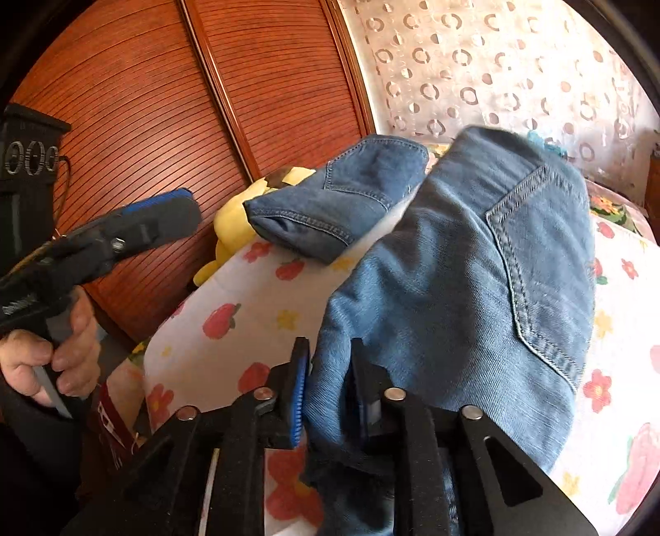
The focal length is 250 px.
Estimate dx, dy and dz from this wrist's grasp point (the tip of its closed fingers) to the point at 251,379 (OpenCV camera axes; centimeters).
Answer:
(-5.7, 3.6, 4.4)

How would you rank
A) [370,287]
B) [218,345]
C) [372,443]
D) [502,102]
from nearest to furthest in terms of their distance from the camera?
[372,443]
[370,287]
[218,345]
[502,102]

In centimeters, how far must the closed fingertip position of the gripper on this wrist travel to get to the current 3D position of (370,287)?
3.9

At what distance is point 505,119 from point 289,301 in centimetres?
183.3

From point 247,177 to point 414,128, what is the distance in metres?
1.466

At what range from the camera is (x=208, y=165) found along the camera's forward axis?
69.0 cm

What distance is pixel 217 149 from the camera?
0.688 meters

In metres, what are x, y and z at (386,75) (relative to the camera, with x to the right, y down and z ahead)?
(0.440, -1.524, 1.391)

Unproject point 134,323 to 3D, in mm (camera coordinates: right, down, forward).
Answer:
(-630, 135, 653)

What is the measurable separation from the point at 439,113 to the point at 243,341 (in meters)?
1.924

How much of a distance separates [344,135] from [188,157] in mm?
717

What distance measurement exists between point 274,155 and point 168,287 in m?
0.590

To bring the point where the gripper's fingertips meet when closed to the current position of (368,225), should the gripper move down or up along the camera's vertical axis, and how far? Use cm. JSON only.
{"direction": "up", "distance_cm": 9.4}

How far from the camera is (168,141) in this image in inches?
22.02

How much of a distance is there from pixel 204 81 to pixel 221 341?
0.817m

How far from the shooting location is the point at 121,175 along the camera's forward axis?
0.492m

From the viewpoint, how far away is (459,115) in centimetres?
130.7

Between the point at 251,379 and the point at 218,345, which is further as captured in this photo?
the point at 218,345

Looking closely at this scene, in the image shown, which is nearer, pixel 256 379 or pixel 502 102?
pixel 256 379

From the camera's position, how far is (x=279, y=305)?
0.219 metres

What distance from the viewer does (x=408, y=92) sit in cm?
140.3

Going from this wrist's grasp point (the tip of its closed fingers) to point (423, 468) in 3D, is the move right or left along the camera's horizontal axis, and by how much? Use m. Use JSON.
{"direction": "right", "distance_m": 0.021}

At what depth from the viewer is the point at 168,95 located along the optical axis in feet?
1.609

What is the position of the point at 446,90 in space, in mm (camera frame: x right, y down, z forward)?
(807, -1299, 1228)

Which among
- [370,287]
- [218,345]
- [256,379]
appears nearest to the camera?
[370,287]

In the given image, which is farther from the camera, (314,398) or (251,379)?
(251,379)

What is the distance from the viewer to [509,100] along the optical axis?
38.86 inches
